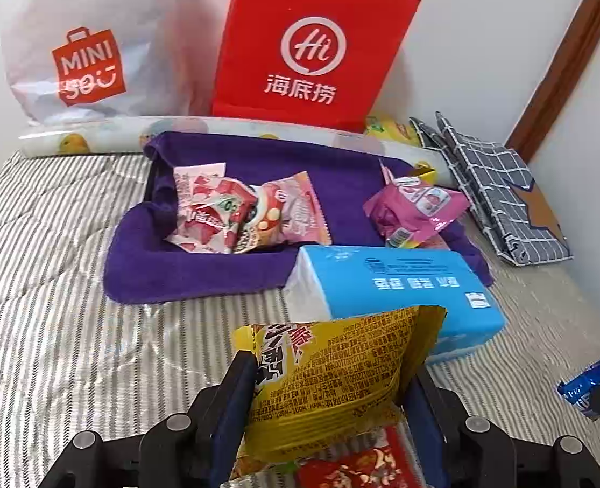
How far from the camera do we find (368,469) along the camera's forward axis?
149 millimetres

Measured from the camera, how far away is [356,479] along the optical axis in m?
0.143

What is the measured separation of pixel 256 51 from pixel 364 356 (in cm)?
40.9

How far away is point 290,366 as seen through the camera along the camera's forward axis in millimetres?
97

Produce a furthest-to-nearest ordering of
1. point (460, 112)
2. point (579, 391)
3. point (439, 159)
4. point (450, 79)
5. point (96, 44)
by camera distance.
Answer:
point (460, 112), point (450, 79), point (439, 159), point (96, 44), point (579, 391)

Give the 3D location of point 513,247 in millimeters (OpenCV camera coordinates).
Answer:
(296, -1, 392)

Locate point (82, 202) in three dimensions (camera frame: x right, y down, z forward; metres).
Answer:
(-0.225, -0.047, 0.286)

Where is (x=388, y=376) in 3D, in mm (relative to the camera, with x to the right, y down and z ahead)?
(26, 39, 89)

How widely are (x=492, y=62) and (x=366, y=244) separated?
53.4cm

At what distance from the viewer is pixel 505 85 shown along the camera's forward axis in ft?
1.874

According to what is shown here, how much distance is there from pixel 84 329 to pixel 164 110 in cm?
29.6

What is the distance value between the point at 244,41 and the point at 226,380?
0.407 meters

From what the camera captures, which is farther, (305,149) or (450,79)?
(450,79)

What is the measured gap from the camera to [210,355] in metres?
0.209

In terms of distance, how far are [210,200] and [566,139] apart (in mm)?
765

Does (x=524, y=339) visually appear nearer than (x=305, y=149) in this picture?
Yes

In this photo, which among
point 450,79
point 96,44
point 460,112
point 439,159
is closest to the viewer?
point 96,44

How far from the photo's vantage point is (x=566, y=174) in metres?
0.561

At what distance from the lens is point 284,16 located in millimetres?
346

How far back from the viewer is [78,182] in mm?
307

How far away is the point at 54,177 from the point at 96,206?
0.299 feet

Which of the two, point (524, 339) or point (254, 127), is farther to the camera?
point (254, 127)

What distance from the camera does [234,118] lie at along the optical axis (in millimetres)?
392
